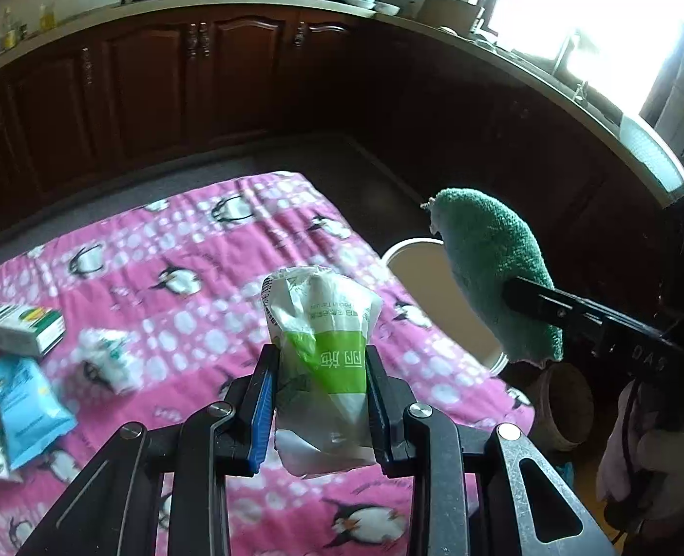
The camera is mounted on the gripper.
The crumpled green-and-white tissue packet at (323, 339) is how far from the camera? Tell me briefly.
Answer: I'd estimate 0.104 meters.
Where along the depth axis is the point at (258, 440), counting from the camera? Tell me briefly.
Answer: I'd say 0.071 meters.
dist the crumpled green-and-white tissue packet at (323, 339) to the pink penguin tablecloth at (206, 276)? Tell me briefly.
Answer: They're about 0.220 meters apart.
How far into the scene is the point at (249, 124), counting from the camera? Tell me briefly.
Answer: Looks like 1.182 meters.
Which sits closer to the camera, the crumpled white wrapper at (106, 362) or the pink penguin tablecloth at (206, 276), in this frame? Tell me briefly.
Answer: Should be the crumpled white wrapper.
